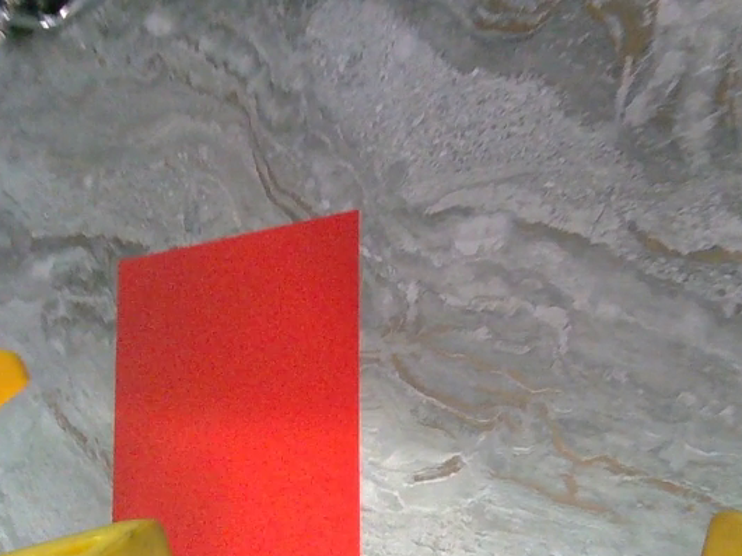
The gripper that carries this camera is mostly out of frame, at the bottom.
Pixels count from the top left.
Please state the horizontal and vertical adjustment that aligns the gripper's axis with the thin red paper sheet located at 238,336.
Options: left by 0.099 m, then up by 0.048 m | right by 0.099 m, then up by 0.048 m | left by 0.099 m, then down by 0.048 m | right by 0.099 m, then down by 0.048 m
left by 0.099 m, then down by 0.048 m
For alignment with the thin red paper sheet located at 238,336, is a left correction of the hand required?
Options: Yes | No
Yes
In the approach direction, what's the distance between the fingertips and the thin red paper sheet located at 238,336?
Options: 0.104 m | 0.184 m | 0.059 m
0.184 m
